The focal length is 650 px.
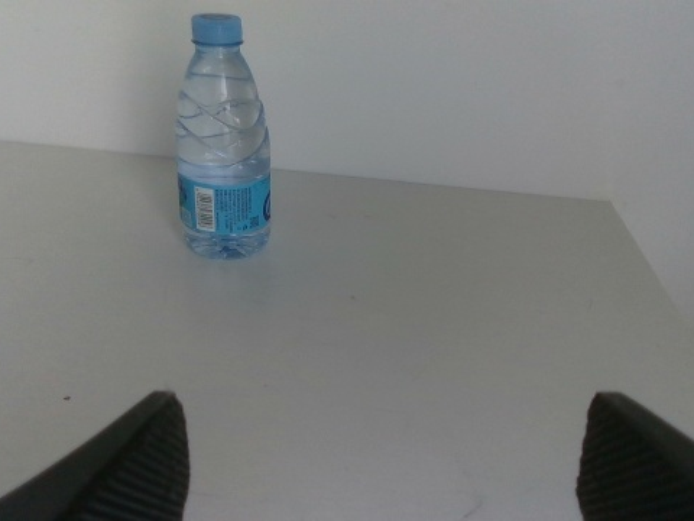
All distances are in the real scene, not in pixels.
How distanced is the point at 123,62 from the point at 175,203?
0.493ft

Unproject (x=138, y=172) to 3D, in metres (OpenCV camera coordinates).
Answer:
(-0.201, -0.084, 0.630)

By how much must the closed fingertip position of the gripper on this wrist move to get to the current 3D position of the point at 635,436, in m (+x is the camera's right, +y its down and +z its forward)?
(0.036, -0.006, -0.020)

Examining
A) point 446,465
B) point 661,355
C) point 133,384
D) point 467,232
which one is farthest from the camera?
point 467,232

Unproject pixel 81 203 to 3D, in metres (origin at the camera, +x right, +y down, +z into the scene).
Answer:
(-0.227, -0.049, 0.561)

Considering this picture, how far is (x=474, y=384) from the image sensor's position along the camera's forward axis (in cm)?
38.6

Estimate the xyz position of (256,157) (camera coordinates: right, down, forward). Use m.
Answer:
(-0.065, -0.074, 0.470)

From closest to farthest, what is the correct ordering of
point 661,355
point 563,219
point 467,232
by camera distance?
point 661,355 → point 467,232 → point 563,219

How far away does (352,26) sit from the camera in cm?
58.0

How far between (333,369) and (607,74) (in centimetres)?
39.1

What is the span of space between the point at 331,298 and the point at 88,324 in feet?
0.522

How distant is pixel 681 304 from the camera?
27.96 inches

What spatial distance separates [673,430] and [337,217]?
19.11 inches

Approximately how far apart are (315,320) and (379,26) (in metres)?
0.290

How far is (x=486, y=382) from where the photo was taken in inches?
15.29

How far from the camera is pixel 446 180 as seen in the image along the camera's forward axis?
0.653 meters

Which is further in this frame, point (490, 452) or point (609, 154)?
point (609, 154)

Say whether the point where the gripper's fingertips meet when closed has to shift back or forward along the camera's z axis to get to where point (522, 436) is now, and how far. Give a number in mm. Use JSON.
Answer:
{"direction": "forward", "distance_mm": 231}

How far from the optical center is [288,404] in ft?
1.174

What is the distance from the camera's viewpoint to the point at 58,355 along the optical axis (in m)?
0.379

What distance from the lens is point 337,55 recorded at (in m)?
0.594

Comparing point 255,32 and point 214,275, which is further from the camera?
point 255,32

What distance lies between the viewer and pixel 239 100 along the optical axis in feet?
1.474

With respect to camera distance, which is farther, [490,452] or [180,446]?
[490,452]

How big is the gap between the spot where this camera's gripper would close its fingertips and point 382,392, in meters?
0.258

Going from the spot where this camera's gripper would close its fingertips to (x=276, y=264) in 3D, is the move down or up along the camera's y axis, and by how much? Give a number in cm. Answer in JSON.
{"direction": "up", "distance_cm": 3.0}

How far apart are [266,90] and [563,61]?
27.0 centimetres
